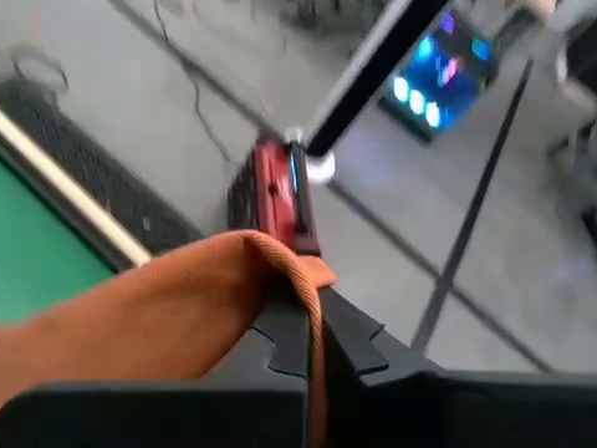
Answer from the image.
Question: What distance is the surface at (459, 349) from the camera at? A rough figure will do. Tell me briefly.
Answer: 1.8 m, roughly.

Question: Estimate the depth separation of the surface at (429, 138) relative to the surface at (328, 204). A rough figure will do. Tell me briefly.
Answer: It's 0.7 m deeper.

Question: Which is nearer to us in this shot, the surface at (398, 229) or the surface at (225, 337)? Tell me briefly.
Answer: Looks like the surface at (225, 337).

Question: distance from camera to the surface at (490, 270)? A rough figure will do. Tell me briefly.
Answer: Close to 2.2 m.

Question: If you stretched a string from the surface at (398, 229) straight to the surface at (225, 337), how long would it be? A rough figure will do. Tell me briefly.
Answer: Somewhere around 2.0 m.

